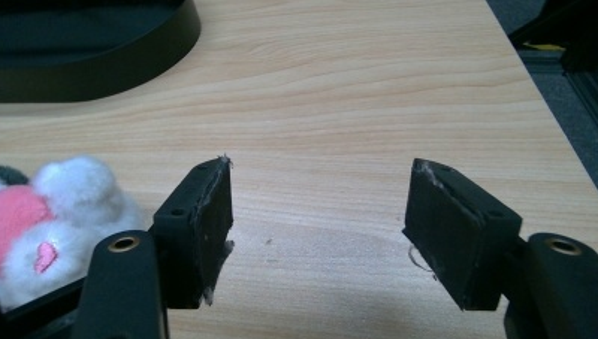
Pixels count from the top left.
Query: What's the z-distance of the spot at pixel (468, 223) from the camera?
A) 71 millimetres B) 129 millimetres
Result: A
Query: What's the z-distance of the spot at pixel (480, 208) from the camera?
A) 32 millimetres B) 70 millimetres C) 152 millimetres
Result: B
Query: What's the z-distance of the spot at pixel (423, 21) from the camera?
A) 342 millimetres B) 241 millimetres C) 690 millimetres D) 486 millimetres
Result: B
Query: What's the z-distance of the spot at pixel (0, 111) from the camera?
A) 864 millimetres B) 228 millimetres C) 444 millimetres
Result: B
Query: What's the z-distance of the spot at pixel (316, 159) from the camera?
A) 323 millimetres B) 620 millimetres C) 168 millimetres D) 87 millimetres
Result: C
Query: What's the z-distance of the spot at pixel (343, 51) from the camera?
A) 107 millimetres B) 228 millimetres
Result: B
